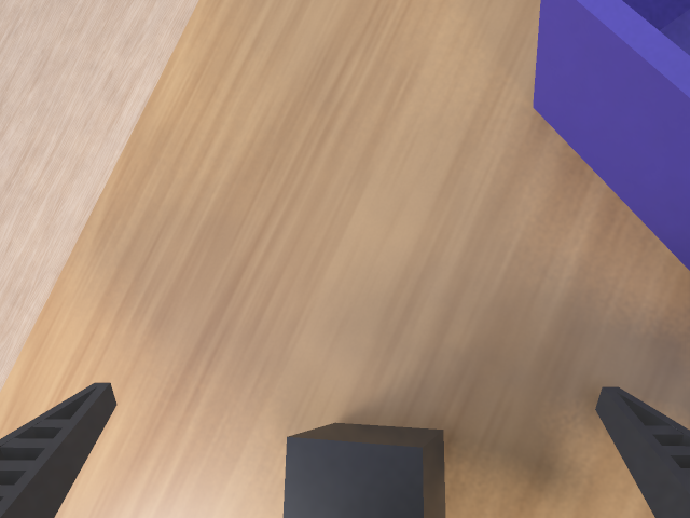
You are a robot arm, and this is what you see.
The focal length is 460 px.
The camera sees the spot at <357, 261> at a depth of 5.0 inches.
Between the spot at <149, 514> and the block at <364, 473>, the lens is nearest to the block at <364, 473>.
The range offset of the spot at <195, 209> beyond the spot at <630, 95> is 2.8 inches.
